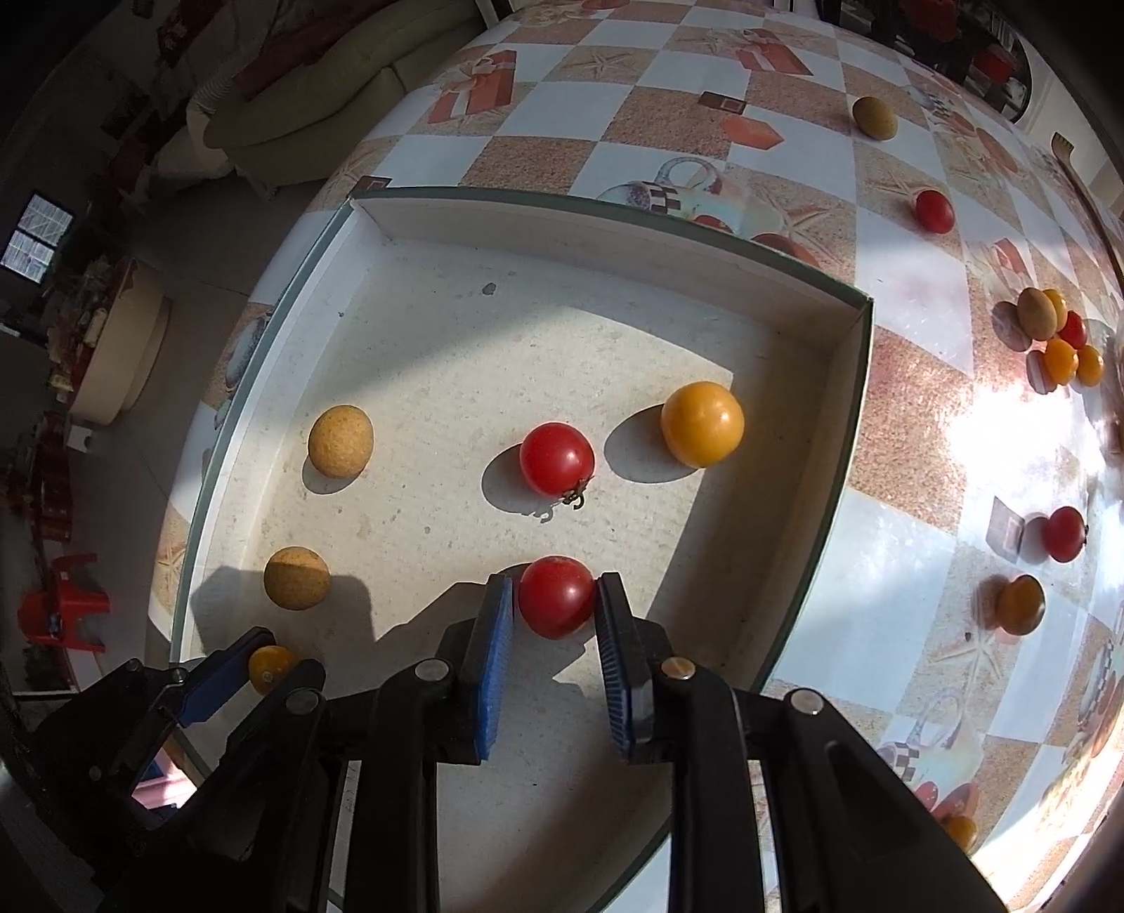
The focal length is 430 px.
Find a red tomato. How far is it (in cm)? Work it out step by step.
Location: (556, 588)
Endpoints: (555, 555), (555, 638)
Size in the image = 638 - 555 = 83 px
Physical size ~ 2.3 cm
Distance = focal length * physical size / size in the image = 430 * 2.3 / 83 = 11.9 cm
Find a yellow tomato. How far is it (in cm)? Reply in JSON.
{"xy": [700, 416], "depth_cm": 11.1}
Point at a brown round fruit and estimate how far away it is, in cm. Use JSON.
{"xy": [294, 578], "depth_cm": 13.5}
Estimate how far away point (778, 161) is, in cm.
14.2
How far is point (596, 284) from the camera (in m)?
0.148
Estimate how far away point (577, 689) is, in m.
0.126
